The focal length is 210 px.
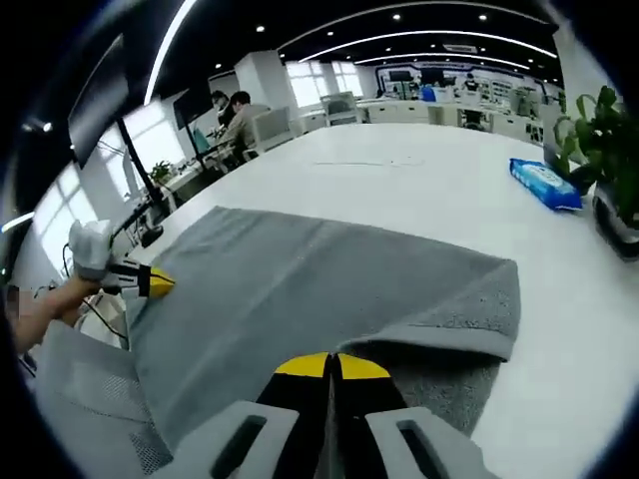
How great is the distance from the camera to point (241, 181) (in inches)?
24.03

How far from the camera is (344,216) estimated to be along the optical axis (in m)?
0.298

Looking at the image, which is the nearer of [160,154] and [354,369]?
[354,369]

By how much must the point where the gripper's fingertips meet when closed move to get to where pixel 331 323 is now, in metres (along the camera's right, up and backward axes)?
(-0.008, -0.005, -0.046)

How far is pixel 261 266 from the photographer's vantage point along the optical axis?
254 mm

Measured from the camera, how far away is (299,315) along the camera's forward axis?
18.8 cm

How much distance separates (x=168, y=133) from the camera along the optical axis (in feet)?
7.332

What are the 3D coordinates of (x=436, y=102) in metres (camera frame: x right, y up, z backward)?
(1.477, 2.071, -2.030)

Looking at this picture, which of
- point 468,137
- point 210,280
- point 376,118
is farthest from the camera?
point 376,118

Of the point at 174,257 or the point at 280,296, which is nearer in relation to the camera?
the point at 280,296

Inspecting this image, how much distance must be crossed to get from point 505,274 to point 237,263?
321mm

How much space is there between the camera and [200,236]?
1.247 feet

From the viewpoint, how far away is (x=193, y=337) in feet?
0.617

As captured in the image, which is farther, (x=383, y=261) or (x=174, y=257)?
(x=174, y=257)

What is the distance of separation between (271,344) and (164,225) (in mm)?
657

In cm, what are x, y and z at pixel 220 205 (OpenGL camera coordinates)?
(-28.4, 12.8, -48.9)

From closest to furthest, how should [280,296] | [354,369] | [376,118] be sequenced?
1. [354,369]
2. [280,296]
3. [376,118]

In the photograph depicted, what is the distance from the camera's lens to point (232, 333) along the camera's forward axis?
0.185 m

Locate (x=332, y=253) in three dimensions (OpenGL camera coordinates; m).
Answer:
(0.005, 0.000, -0.241)

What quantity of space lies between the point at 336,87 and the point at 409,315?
20.700 ft

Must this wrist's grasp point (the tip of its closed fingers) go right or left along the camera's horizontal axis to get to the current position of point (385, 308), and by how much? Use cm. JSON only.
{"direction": "right", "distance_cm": 3.8}

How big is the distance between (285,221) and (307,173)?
0.721 feet

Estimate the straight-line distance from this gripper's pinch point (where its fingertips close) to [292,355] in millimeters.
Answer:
59

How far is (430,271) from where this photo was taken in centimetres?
18.9

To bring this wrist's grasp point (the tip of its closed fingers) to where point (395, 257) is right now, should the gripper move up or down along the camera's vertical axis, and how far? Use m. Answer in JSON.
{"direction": "up", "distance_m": 0.051}

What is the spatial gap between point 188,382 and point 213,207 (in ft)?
1.523

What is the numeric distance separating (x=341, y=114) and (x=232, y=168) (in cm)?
153.8
